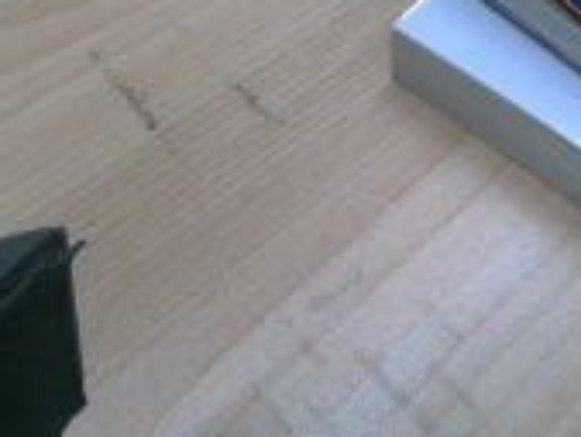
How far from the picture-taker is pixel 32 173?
0.169m

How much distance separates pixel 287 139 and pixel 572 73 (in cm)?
6.1

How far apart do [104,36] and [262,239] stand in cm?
7.0

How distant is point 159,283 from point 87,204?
26 mm

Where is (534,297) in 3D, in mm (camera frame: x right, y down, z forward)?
(47, 15, 141)

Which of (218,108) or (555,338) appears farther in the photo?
(218,108)

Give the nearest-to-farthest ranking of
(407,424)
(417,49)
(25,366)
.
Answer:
(25,366) → (407,424) → (417,49)

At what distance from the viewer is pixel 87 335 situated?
0.149 m

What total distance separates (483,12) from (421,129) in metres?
0.028

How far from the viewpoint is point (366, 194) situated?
156mm

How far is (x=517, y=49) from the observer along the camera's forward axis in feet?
0.482

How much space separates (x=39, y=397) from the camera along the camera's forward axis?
0.271 ft

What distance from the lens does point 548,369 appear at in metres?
0.135

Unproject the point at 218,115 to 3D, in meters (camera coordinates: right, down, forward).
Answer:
(-0.016, -0.023, 0.170)

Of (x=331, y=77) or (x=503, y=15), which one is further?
(x=331, y=77)

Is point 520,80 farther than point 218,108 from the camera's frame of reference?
No

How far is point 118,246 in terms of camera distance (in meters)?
0.157

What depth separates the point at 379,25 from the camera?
0.581ft

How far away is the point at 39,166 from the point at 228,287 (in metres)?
0.054

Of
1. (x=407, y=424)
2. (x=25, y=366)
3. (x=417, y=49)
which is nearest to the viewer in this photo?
(x=25, y=366)

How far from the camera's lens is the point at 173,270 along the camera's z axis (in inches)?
6.04

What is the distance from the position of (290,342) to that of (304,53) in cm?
7.1

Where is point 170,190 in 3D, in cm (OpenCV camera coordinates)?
(-2.6, -0.6, 16.2)
